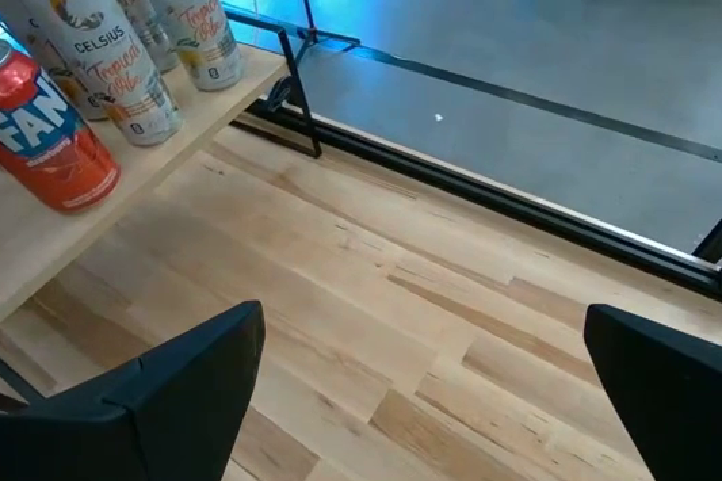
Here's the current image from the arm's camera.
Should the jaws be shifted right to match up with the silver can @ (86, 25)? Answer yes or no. No
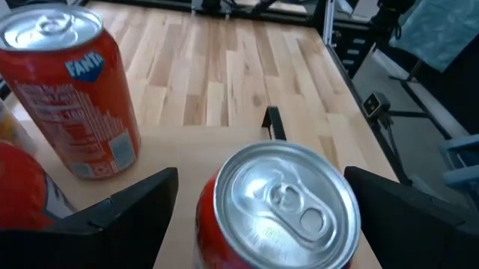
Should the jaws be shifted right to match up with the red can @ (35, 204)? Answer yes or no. No
